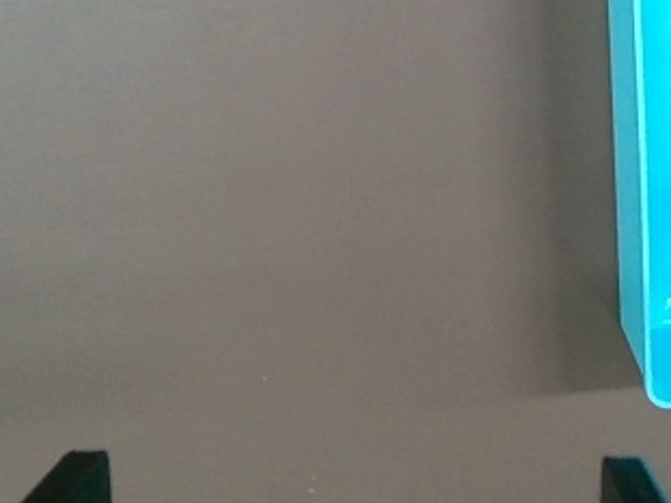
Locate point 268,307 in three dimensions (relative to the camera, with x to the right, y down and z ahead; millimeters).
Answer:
(-47, 40, 625)

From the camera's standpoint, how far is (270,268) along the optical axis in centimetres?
61.6

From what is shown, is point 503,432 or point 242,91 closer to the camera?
point 242,91

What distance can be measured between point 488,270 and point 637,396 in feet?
0.495

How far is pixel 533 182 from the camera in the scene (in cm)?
58.3

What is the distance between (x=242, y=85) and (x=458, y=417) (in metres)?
0.292

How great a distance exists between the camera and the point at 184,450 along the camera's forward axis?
2.172ft

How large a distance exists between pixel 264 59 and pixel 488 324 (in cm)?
25.0

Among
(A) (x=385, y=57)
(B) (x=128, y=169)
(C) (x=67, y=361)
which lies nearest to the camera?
(A) (x=385, y=57)

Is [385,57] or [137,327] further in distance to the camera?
[137,327]

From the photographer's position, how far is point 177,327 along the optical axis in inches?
24.98

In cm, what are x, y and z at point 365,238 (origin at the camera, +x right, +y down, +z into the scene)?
(2.3, -1.0, 60.4)

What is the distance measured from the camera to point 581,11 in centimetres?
54.7

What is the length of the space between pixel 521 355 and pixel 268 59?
282mm

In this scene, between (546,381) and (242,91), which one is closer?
(242,91)

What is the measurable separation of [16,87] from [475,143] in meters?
0.323

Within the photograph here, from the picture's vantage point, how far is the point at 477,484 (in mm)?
651

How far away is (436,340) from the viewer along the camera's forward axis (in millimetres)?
621

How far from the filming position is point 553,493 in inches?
25.51

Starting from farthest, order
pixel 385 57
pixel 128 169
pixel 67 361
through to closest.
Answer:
pixel 67 361, pixel 128 169, pixel 385 57

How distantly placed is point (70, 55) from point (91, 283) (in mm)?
165

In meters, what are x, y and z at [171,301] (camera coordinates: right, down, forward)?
(-0.118, 0.035, 0.630)

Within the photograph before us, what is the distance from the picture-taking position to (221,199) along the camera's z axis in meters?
0.605
